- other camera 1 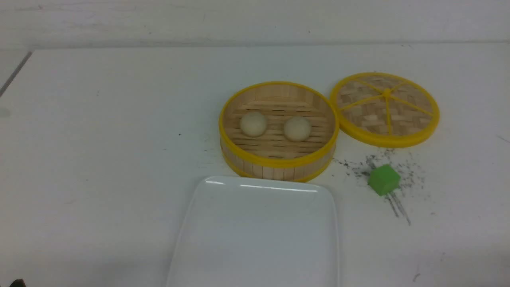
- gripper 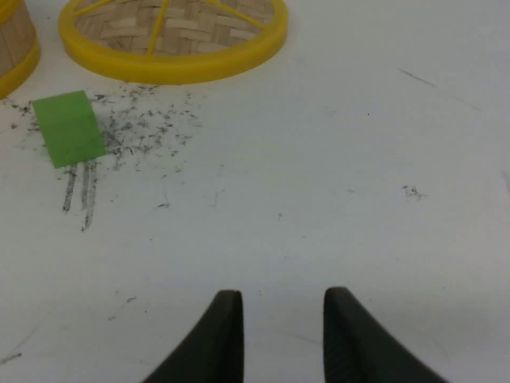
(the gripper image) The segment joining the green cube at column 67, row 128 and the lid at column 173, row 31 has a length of 15.3 centimeters.
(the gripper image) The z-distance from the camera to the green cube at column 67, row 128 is 31.4 centimeters.
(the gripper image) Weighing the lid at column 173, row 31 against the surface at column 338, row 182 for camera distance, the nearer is the surface at column 338, row 182.
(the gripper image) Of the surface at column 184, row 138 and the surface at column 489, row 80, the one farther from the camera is the surface at column 489, row 80.
